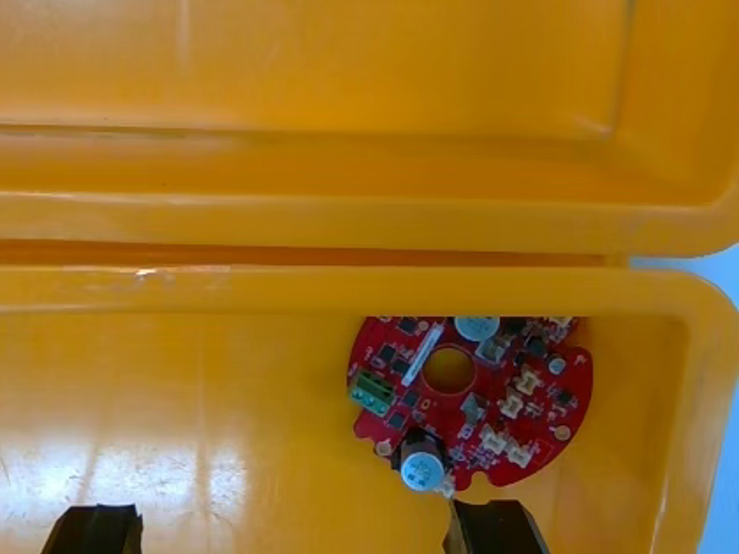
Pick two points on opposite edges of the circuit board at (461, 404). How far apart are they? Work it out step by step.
Actual size ≈ 8.6 cm
Edge pixels: (359, 404), (588, 404)
Size in pixels = 588 - 359 = 229 px
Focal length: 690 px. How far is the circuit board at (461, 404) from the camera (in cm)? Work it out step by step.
Distance from the camera = focal length × actual size / size in pixels = 690 × 8.6 / 229 = 25.9 cm
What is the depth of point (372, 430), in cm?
27.2
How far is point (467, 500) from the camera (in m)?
0.29
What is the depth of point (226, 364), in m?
0.27
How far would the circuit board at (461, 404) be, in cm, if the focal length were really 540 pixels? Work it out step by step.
Distance from the camera = focal length × actual size / size in pixels = 540 × 8.6 / 229 = 20.3 cm
